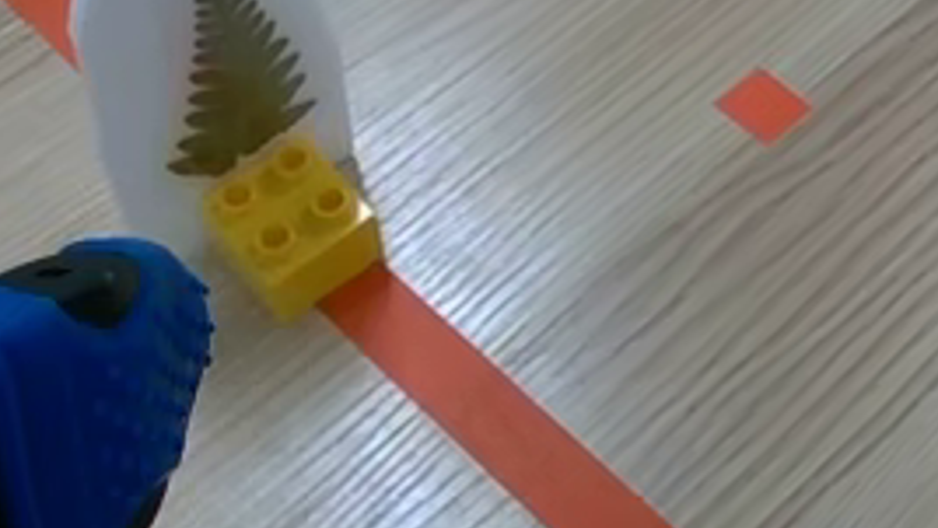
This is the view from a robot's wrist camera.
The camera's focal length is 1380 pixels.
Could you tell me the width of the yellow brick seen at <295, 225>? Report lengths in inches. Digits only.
1.3

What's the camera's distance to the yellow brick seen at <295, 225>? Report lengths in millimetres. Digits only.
330

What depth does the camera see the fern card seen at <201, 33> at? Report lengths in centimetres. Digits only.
30.4

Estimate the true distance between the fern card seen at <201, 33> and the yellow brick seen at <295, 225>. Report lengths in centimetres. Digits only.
5.2

